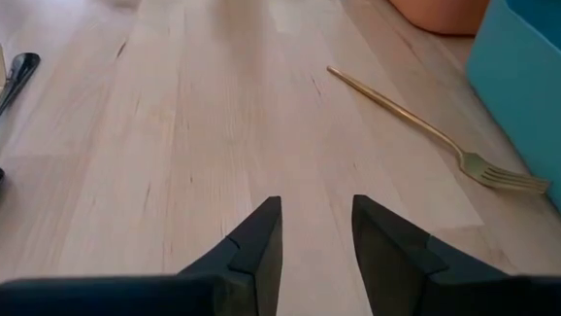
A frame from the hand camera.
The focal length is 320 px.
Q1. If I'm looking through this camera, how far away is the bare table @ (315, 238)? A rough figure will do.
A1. 17 centimeters.

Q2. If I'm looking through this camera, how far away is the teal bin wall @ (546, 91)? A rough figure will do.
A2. 20 centimeters.

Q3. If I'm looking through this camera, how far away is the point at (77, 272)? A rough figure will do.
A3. 15 centimeters.

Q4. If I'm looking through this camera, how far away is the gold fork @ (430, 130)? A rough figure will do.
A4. 24 centimeters.

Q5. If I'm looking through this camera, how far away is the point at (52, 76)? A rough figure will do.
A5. 25 centimeters.

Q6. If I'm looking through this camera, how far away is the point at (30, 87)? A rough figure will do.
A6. 24 centimeters.

